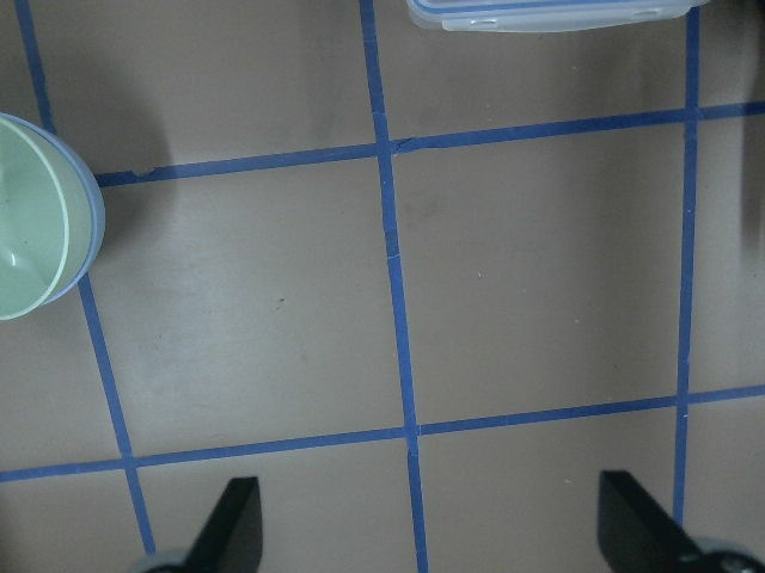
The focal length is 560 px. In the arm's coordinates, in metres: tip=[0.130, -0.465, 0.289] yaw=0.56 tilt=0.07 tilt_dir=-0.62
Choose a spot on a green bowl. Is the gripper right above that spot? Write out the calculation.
Green bowl: at (46, 226)
Going straight down, the gripper lands at: (390, 293)
Offset right in the image ≈ -0.256 m
Offset up in the image ≈ 0.060 m
Image right, in the arm's axes = (cos(yaw), sin(yaw)) = (cos(0.56), sin(0.56)) = (0.847, 0.531)
Image up, in the arm's axes = (-sin(yaw), cos(yaw)) = (-0.531, 0.847)
Move = offset right × image right + offset up × image up = -0.256 × (0.847, 0.531) + 0.060 × (-0.531, 0.847) = (-0.249, -0.085) m
New position = tip + move = (0.130, -0.465) + (-0.249, -0.085) = (-0.119, -0.550) m
Length of the move = √((-0.249)² + (-0.085)²) = 0.263 m
Lined up (within 0.02 m)? 0.263 ≥ 0.02, so no
